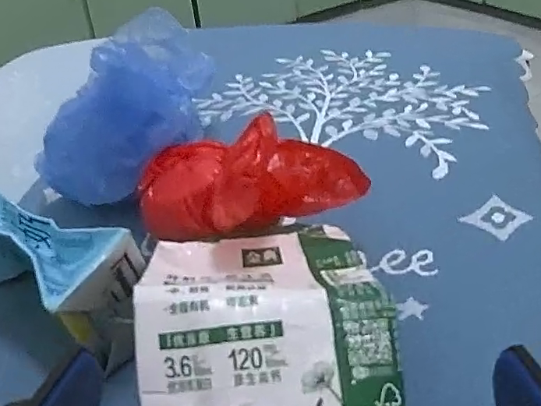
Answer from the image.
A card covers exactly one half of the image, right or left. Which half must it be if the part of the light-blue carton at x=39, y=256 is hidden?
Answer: left
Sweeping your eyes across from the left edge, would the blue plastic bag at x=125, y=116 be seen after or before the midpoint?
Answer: before
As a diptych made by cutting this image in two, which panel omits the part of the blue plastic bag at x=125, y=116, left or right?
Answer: right
